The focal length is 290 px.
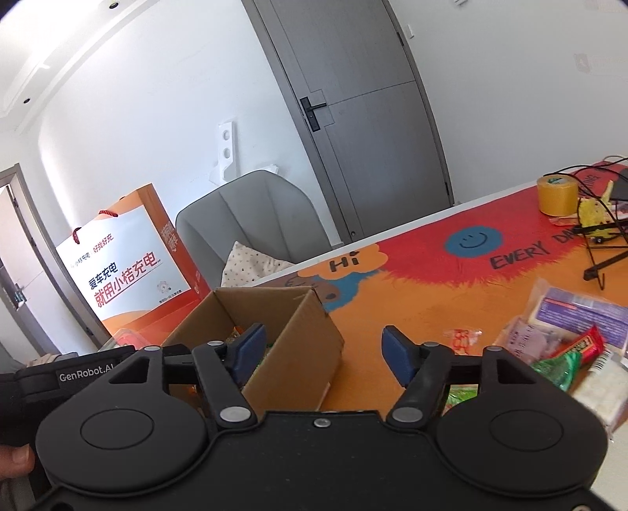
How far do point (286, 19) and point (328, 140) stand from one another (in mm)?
898

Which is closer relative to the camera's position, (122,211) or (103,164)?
(122,211)

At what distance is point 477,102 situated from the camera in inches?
42.78

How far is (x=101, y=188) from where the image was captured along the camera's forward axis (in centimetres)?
179.0

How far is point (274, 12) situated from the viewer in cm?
135.9

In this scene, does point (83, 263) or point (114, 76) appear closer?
point (83, 263)

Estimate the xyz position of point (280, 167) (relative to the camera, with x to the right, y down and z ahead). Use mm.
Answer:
(-271, -600, 1841)

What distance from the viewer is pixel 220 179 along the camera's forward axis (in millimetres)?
1757

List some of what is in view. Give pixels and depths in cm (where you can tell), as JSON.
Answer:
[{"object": "purple packet", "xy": [577, 311]}, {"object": "cardboard box", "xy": [290, 337], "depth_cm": 23.2}, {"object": "table", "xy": [412, 298], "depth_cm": 36.3}, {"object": "red bar", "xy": [585, 345]}]

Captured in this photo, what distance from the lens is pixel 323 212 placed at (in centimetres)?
199.1

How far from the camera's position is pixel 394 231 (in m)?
0.543

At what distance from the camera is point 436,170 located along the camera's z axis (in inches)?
73.82

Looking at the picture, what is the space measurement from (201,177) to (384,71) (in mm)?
1407

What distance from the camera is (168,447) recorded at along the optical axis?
0.136ft

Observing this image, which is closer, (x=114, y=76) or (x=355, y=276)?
(x=355, y=276)

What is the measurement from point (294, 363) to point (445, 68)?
63.20 inches

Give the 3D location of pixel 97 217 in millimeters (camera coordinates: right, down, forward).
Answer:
(-362, -68, 367)

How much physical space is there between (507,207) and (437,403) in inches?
20.49
